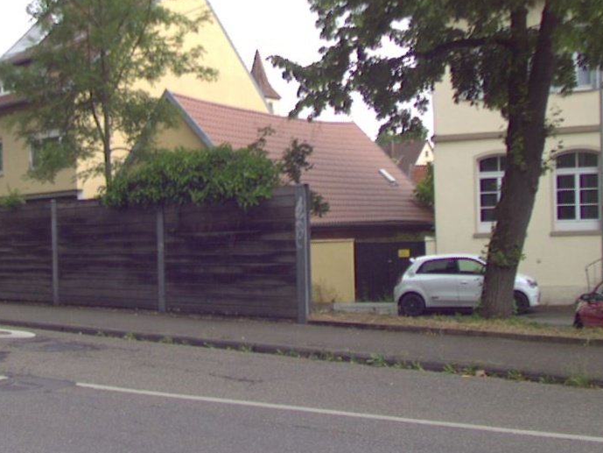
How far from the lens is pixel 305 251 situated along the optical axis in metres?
13.4

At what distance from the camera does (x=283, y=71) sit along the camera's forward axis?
1527cm

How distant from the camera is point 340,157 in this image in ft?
119

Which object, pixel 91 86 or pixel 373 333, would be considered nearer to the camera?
pixel 373 333

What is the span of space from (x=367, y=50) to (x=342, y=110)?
1415mm

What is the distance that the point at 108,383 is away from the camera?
932cm

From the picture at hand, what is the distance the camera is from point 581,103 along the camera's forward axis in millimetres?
25102

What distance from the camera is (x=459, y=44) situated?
50.7 feet

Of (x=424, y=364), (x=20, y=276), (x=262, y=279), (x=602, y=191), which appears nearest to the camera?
(x=424, y=364)

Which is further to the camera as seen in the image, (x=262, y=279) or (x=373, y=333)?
(x=262, y=279)

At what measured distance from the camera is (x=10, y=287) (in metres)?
17.9

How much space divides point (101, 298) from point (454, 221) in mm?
12625

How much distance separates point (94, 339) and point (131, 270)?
2895 millimetres

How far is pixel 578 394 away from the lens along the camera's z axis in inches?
343

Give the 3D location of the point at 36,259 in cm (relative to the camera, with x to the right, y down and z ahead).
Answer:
(-545, 66, 1737)

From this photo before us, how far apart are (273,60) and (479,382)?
26.4ft

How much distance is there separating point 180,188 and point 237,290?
6.29ft

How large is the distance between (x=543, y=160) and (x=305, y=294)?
13.4ft

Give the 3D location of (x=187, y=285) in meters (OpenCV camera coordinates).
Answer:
(-1.96, 0.98, 14.81)

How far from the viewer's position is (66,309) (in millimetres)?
16552

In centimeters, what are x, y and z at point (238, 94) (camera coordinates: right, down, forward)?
(-297, -588, 4024)

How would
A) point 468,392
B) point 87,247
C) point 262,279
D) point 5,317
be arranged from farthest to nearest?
point 87,247
point 5,317
point 262,279
point 468,392

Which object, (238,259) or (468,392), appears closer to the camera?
(468,392)
